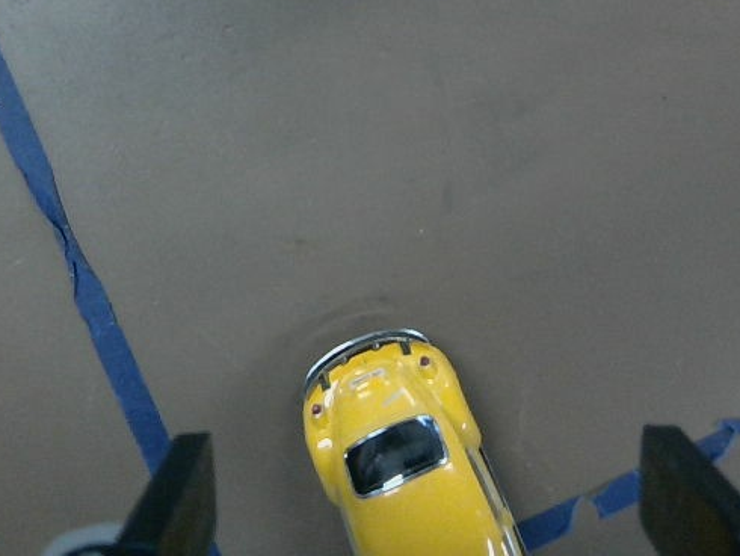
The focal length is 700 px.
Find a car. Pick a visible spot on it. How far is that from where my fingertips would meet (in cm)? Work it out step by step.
Where the fingertips would meet: pixel (423, 451), depth ≈ 16.0 cm
Car: pixel (391, 434), depth ≈ 19.0 cm
Ahead = object depth - fingertip depth = 19.0 - 16.0 = 3.0 cm
Right of the fingertips ≈ -0.7 cm
Down from the fingertips ≈ 0.7 cm
Distance = √(ahead² + right² + down²) = √(3.0² + (-0.7)² + 0.7²) = 3.2 cm
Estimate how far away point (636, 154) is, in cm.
22.1
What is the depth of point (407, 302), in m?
0.22
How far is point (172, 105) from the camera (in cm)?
21.9
